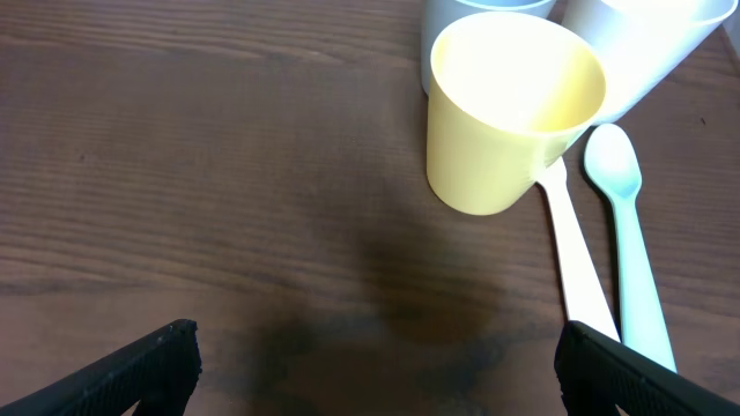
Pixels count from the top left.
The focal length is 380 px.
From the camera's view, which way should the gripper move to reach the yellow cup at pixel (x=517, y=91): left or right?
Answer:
right
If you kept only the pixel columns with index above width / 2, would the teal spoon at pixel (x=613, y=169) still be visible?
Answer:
yes
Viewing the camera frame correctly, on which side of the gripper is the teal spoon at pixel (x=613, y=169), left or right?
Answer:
right
